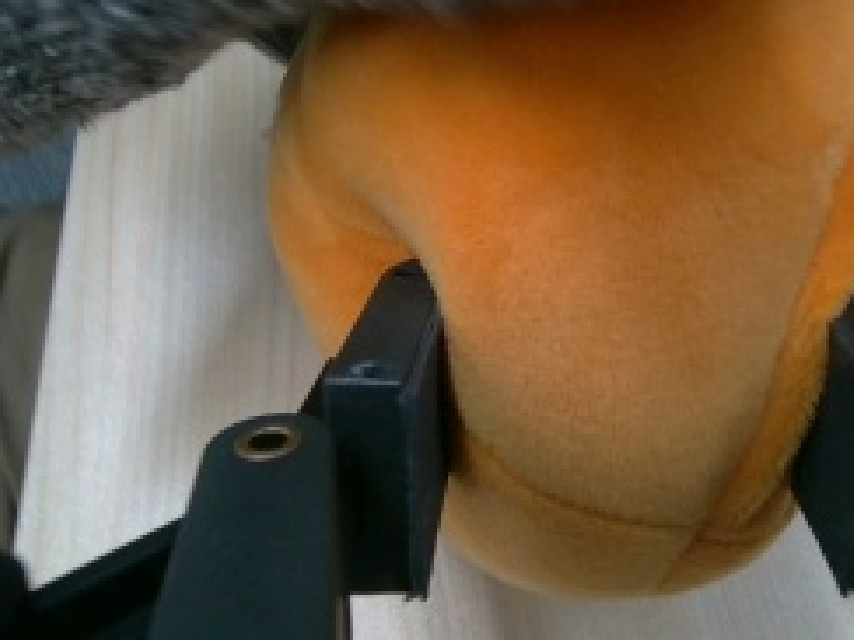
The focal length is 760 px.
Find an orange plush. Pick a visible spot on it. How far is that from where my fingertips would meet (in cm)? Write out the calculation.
Where the fingertips would meet: pixel (595, 299), depth ≈ 11.2 cm
Orange plush: pixel (635, 159), depth ≈ 7.6 cm
Forward = object depth - fingertip depth = 7.6 - 11.2 = -3.6 cm
Right of the fingertips ≈ 0.1 cm
Down from the fingertips ≈ -1.6 cm
Straight-line distance = sqrt(forward^2 + right^2 + down^2) = sqrt((-3.6)^2 + 0.1^2 + (-1.6)^2) = 3.9 cm
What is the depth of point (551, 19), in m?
0.077
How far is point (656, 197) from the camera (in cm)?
7.6
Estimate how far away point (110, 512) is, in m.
0.165
